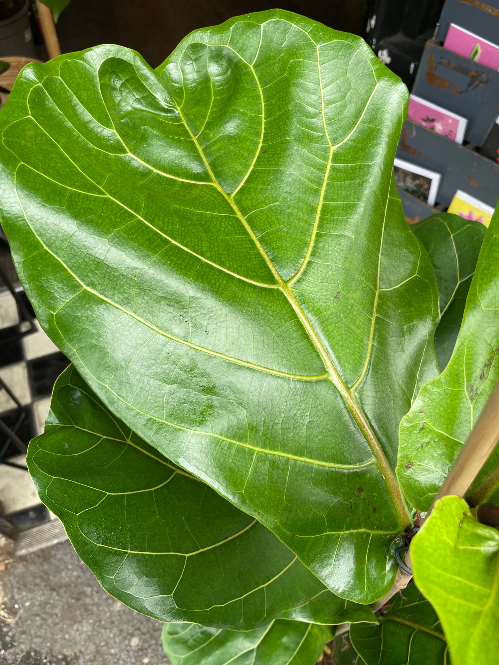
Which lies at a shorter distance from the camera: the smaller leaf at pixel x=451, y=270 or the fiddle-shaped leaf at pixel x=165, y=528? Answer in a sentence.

The fiddle-shaped leaf is nearer the lens.

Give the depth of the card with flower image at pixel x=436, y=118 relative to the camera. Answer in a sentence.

It's about 50.1 in away.

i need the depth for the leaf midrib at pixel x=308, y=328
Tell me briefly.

Depth: 21.6 in.

